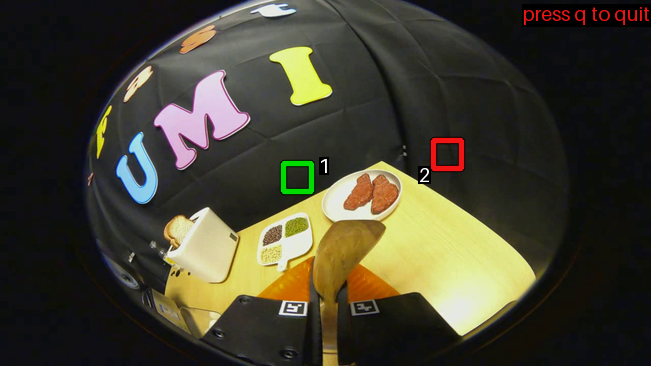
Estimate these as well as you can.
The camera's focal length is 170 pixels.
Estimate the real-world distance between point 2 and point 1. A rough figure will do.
63 centimeters
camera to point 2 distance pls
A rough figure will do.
53 centimeters
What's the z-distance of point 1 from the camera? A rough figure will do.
60 centimeters
